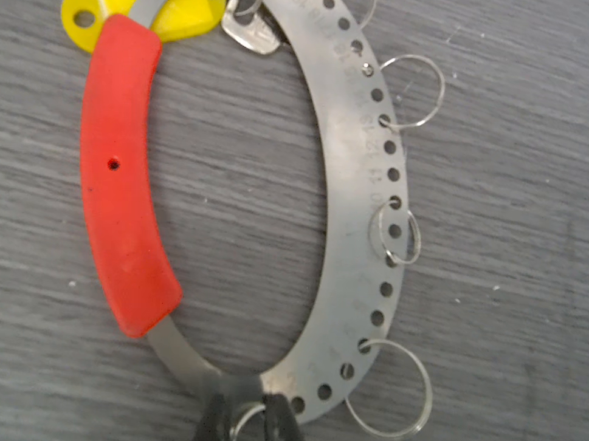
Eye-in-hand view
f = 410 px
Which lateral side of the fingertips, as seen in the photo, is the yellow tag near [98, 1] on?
Left.
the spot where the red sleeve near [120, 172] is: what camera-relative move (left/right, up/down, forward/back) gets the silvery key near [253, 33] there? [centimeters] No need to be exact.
Left by 3 cm, down by 4 cm, back by 3 cm.
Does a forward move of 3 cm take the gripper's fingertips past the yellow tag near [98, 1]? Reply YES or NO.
NO.
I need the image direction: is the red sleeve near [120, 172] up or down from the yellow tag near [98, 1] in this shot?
Down.
